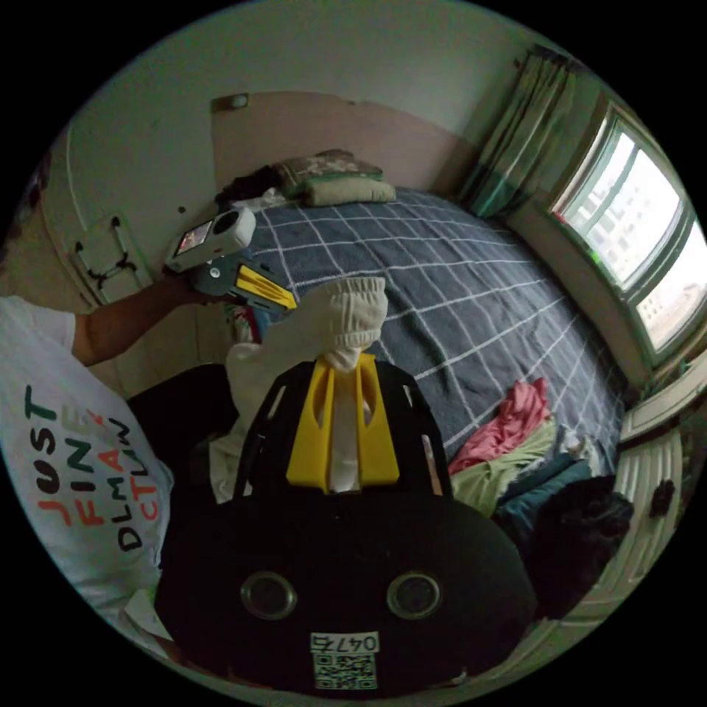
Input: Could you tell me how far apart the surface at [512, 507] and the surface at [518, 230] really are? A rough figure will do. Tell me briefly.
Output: Straight-line distance, the surface at [512, 507] to the surface at [518, 230]: 190 cm.
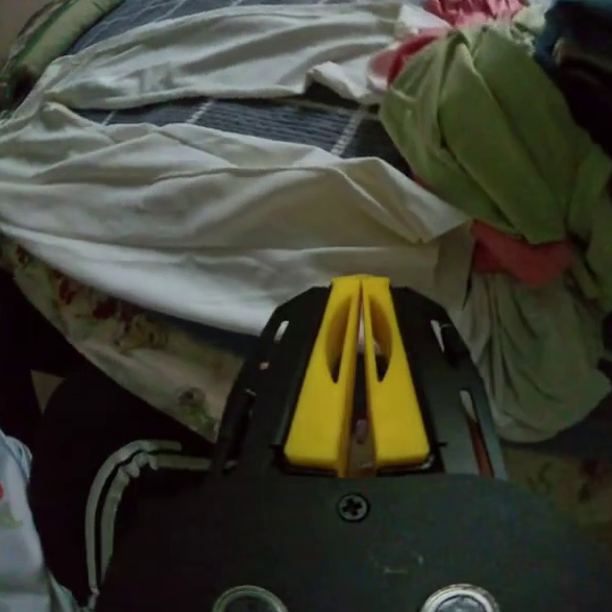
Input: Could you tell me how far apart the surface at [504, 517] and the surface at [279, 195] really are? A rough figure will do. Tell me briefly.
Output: Straight-line distance, the surface at [504, 517] to the surface at [279, 195]: 22 cm.
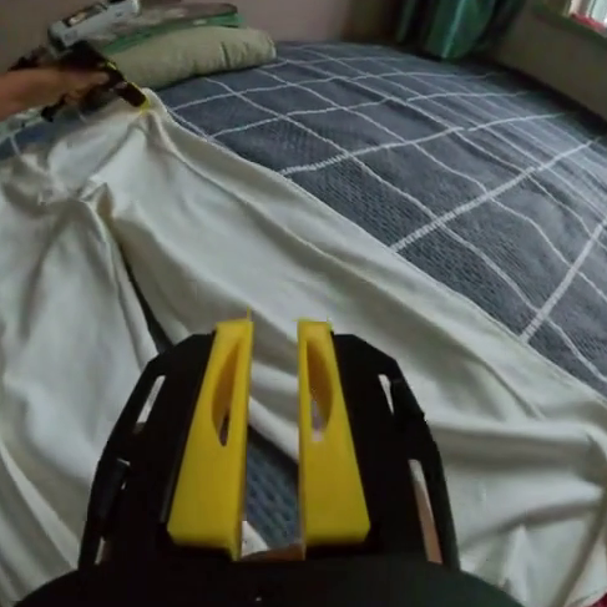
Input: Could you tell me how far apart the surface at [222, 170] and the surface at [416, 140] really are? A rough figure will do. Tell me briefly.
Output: Straight-line distance, the surface at [222, 170] to the surface at [416, 140]: 37 cm.
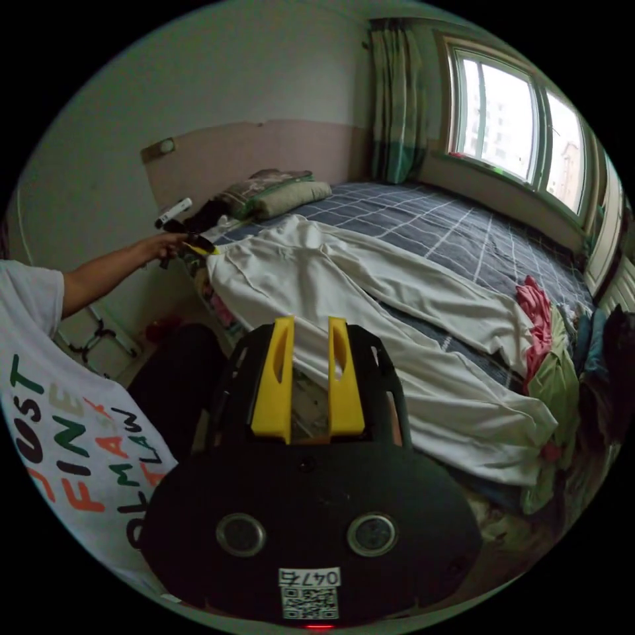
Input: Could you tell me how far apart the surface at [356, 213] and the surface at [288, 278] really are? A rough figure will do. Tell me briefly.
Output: Straight-line distance, the surface at [356, 213] to the surface at [288, 278]: 58 cm.
